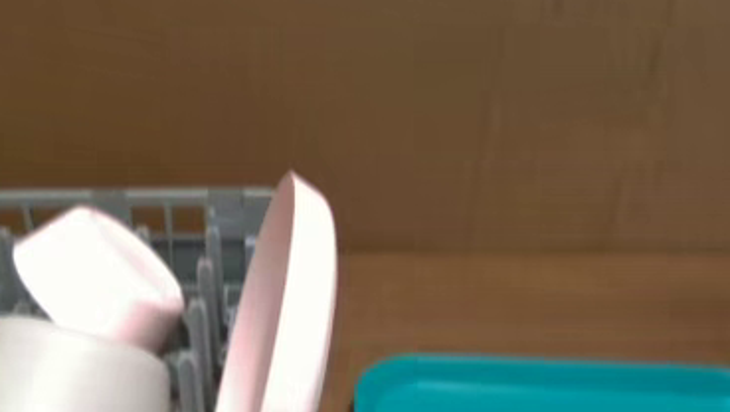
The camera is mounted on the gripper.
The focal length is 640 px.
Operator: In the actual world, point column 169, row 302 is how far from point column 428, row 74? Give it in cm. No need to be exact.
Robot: 33 centimetres.
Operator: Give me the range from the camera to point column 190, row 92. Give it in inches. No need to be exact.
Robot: 23 inches.
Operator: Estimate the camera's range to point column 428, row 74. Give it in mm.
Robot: 597 millimetres.
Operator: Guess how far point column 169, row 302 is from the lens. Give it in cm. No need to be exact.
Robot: 39 centimetres.
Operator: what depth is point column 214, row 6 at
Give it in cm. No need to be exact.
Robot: 55 centimetres.
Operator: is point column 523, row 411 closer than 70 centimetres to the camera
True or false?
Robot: True.
